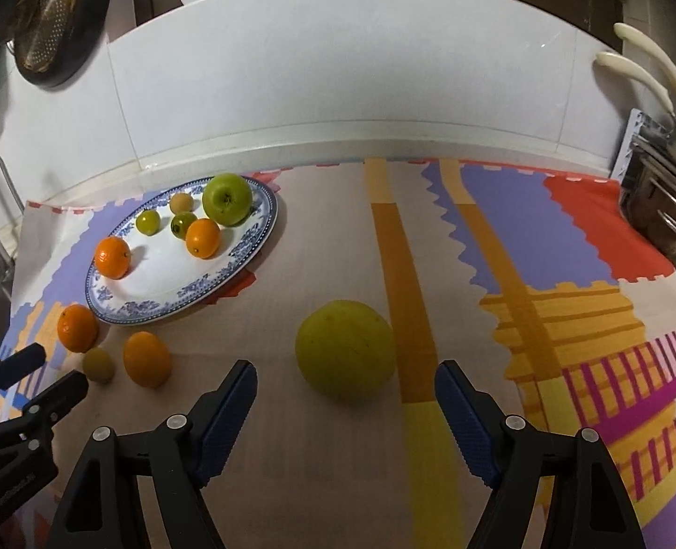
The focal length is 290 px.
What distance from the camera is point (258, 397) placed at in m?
0.15

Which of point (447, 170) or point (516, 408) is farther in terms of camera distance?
point (447, 170)

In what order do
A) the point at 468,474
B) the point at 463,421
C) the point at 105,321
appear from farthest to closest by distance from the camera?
the point at 105,321
the point at 468,474
the point at 463,421

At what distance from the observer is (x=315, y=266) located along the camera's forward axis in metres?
0.22

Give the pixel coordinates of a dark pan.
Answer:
(51,32)

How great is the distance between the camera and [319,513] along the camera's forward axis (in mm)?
101

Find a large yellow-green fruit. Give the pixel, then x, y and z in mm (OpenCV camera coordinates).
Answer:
[345,353], at (3, 34, 120)

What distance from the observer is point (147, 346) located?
14.2 cm

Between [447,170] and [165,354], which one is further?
[447,170]

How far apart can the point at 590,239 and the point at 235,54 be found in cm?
44.0

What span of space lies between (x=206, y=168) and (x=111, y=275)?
0.18 m

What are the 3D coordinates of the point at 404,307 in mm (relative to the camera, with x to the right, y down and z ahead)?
(44, 21, 186)

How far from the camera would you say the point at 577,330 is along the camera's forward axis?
0.514 feet

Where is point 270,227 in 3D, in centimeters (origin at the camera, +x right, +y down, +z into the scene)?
(-5.6, -3.9, 23.3)

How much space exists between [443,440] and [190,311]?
0.618 feet

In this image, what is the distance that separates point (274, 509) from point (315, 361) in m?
0.08

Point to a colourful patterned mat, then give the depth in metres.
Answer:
(551, 243), 0.225 metres

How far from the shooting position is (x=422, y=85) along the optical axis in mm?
261

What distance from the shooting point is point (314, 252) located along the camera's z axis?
0.23 metres

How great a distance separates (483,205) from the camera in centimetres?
26.7
